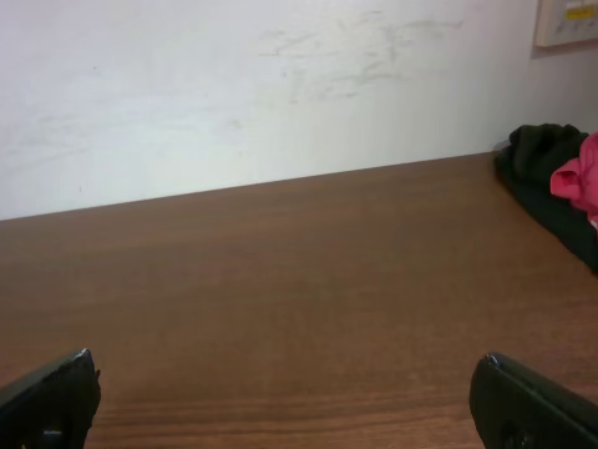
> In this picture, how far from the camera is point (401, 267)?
around 405 mm
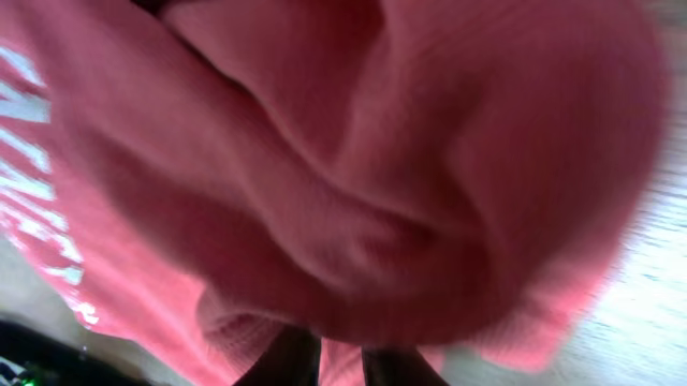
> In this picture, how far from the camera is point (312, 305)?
around 99 mm
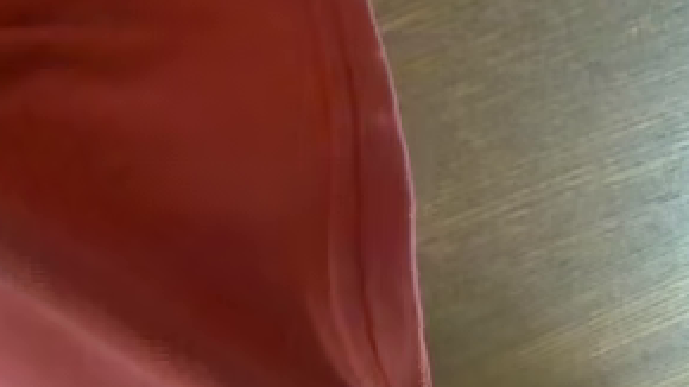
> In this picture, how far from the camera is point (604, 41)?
around 244 mm
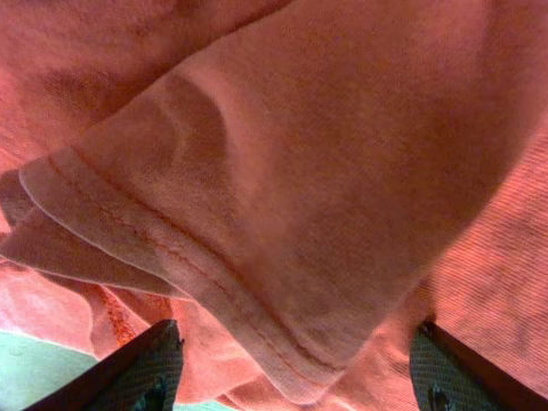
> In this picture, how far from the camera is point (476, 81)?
around 70 mm
